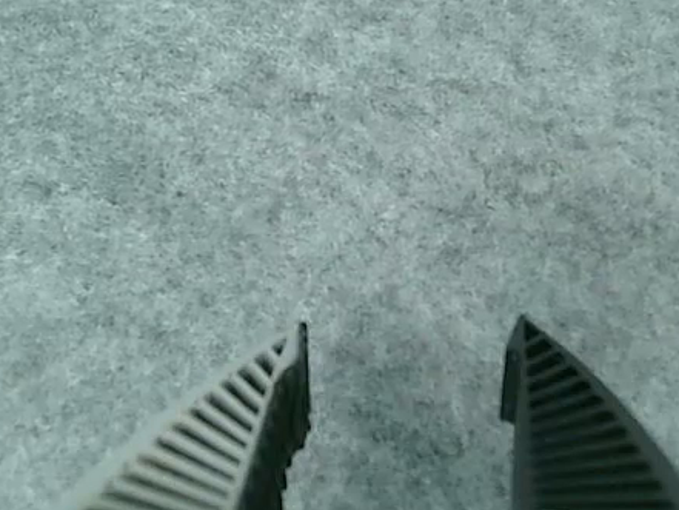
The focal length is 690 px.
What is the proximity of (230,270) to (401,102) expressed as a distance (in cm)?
6.8

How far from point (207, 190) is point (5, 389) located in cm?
6.4

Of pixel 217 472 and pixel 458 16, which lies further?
pixel 458 16

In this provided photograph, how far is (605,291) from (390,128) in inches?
2.88

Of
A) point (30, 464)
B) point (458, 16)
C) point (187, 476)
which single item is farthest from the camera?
point (458, 16)

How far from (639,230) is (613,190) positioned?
0.01 m

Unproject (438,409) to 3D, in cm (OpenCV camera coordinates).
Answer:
(2.4, 3.8, 17.1)

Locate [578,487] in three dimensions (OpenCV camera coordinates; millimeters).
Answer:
(30, 29, 87)

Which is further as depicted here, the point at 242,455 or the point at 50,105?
the point at 50,105

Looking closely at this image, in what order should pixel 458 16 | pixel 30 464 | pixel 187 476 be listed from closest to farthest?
pixel 187 476, pixel 30 464, pixel 458 16

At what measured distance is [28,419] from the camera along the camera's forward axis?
0.16 m

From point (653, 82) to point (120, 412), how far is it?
0.18m

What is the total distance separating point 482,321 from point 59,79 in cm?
12.7

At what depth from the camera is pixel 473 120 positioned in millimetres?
196

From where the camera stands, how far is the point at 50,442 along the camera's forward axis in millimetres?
159

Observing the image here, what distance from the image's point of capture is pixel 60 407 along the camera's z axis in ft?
0.53

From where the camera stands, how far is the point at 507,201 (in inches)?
7.44

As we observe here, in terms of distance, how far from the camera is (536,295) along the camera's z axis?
18.2cm

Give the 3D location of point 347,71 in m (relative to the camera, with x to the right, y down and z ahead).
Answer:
(0.002, -0.052, 0.195)

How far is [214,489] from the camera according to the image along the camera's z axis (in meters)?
0.09

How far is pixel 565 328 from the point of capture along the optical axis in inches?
7.11

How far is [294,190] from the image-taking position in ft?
0.60
